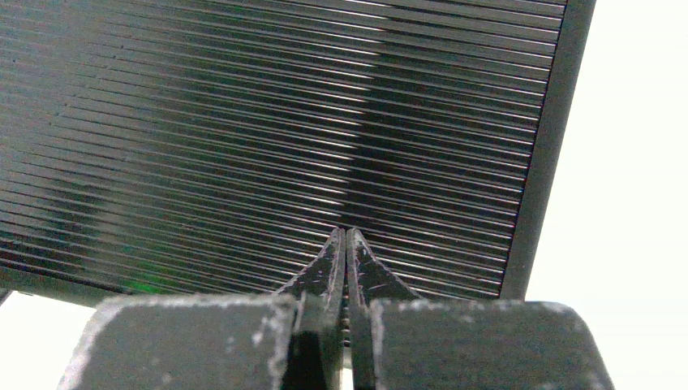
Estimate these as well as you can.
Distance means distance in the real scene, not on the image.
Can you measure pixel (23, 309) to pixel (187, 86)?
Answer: It's about 19.5 cm.
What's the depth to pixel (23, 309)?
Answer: Roughly 23.7 cm.
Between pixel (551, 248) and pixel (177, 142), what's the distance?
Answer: 23.0 cm or so.
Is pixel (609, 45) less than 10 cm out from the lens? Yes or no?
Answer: no
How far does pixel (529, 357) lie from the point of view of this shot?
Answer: Somewhere near 3.1 cm.
